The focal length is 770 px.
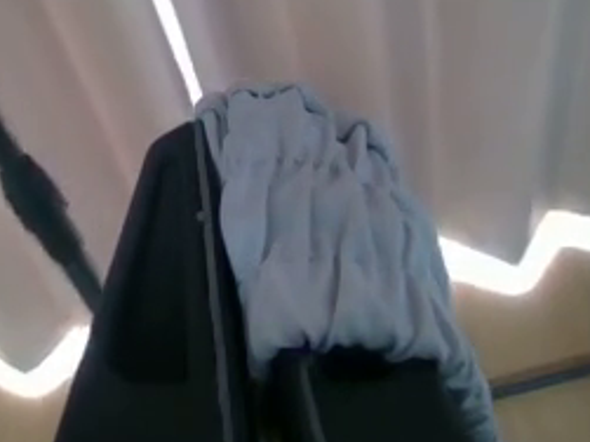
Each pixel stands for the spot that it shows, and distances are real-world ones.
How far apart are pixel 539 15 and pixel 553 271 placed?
1.807 feet

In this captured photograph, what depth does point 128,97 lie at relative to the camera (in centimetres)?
84.3

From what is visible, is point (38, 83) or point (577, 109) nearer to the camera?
point (38, 83)

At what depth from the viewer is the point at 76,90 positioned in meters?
0.85

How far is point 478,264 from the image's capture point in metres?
1.31

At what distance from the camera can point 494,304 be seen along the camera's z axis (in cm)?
129.9

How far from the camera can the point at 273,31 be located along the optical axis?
2.768 feet

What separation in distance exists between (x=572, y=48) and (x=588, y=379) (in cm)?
50.6

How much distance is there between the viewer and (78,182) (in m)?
0.94

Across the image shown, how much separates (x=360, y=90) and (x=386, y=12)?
11.4cm

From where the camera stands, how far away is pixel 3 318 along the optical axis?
1139mm

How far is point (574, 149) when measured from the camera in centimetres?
115.7

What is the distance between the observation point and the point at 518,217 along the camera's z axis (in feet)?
3.94

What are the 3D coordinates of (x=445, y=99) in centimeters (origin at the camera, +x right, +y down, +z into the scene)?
(18.4, -15.5, 100.8)

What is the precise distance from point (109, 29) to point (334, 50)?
0.26 metres

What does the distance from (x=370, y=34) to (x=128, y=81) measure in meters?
0.26

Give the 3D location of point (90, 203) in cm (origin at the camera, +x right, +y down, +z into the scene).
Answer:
(-26.4, -2.4, 97.4)

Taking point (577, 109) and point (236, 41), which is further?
point (577, 109)

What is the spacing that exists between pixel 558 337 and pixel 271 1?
731mm

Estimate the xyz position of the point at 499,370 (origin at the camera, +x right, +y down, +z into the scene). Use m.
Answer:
(0.298, 0.219, 1.233)
